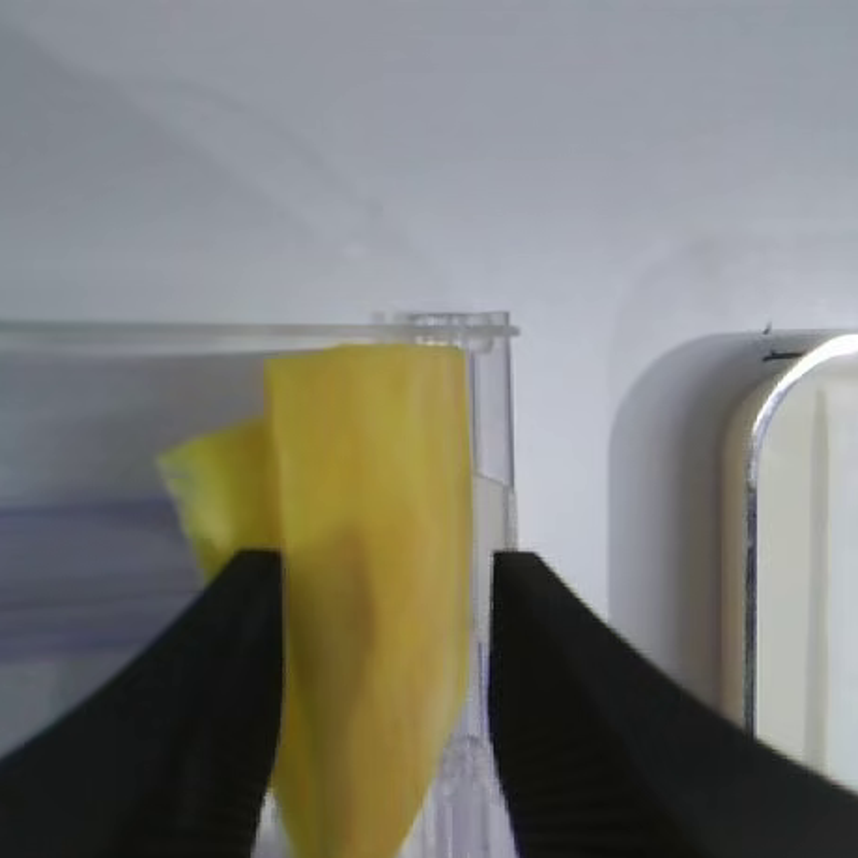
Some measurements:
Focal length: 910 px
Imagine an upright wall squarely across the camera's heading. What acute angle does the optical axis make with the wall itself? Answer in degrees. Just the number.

14

